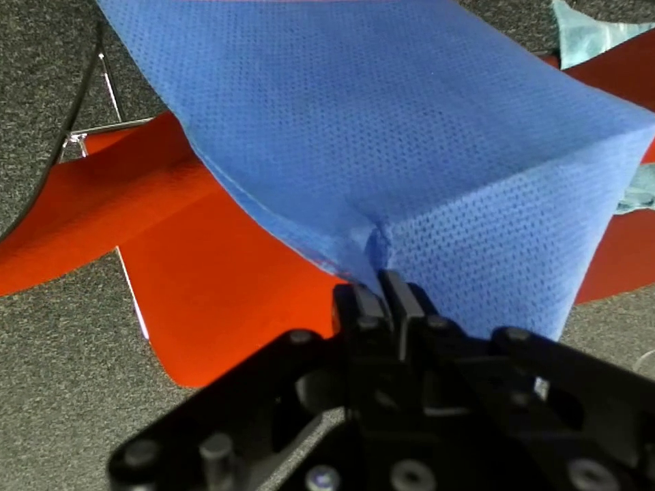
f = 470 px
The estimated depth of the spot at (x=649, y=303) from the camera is 171.2 cm.
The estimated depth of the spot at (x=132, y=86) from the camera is 86.5 cm.
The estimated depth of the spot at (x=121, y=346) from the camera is 118.0 cm.
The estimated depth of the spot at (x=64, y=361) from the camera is 115.4 cm.
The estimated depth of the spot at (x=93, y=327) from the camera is 112.4 cm.
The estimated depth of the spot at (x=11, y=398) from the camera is 116.4 cm.
